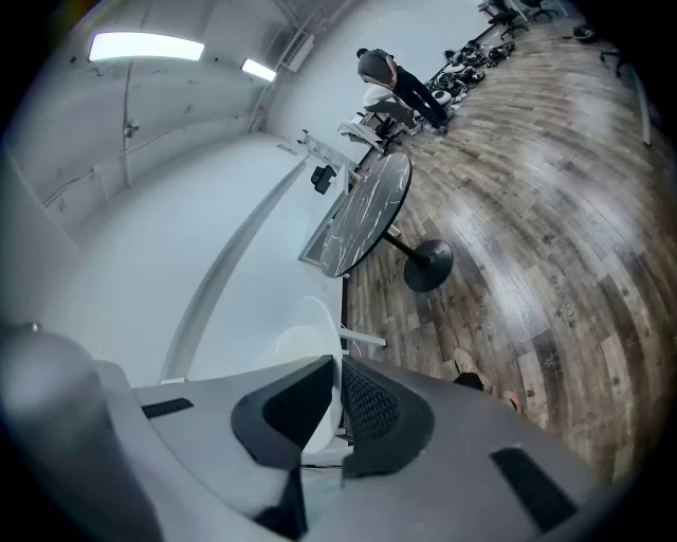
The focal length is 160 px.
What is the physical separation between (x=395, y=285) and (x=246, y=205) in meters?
1.92

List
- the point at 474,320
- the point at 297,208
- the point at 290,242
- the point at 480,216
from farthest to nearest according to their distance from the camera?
1. the point at 297,208
2. the point at 290,242
3. the point at 480,216
4. the point at 474,320

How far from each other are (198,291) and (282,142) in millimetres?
4393

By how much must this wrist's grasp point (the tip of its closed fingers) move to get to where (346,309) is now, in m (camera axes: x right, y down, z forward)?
(0.099, 0.367, 1.789)

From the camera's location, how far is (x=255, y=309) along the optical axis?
1305 mm

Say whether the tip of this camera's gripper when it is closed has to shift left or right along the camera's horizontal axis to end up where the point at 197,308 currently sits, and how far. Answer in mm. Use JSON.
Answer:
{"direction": "left", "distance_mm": 1119}

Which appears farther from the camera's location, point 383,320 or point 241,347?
point 383,320

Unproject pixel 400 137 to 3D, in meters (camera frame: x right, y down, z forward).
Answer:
(1.223, -2.736, 2.475)

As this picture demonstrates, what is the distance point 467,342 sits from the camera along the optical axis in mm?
700

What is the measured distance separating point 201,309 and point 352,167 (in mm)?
4788

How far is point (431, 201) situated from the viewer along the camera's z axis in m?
1.32

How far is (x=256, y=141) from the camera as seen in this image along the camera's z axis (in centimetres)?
276.7

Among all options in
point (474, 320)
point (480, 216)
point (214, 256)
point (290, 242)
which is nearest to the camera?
point (474, 320)

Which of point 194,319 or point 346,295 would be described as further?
point 346,295

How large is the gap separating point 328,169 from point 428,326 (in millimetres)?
2663

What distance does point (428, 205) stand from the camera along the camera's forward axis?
1.33 meters

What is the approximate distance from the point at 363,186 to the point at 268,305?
125.7cm

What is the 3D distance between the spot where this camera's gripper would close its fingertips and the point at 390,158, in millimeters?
980

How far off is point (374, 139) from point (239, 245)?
292.5 centimetres

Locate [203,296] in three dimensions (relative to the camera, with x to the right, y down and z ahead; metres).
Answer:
(-1.115, 0.182, 1.083)

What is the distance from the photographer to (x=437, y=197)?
4.141 ft

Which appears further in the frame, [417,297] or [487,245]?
[417,297]

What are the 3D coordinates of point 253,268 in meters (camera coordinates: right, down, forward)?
(-0.858, -0.065, 1.495)

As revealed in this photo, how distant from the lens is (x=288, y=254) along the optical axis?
1840 mm

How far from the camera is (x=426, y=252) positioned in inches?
45.91

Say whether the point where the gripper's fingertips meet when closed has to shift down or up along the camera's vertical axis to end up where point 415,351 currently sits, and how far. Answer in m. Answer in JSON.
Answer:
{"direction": "down", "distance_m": 0.468}

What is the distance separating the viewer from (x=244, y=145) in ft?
8.00
